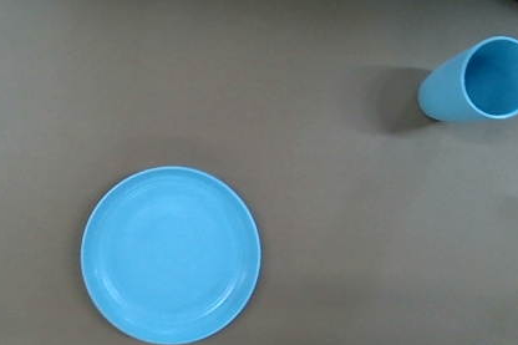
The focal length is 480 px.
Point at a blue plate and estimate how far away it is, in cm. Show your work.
Pixel: (171, 247)
Endpoints: (81, 255), (259, 255)
Apparent size = 259 - 81 = 178 px
Actual size: about 19.9 cm
Depth = focal length * actual size / apparent size = 480 * 19.9 / 178 = 53.7 cm
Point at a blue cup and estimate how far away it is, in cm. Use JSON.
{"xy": [489, 81], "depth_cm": 51.2}
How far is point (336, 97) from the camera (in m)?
0.557
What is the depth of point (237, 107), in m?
0.551
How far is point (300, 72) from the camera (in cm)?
55.3
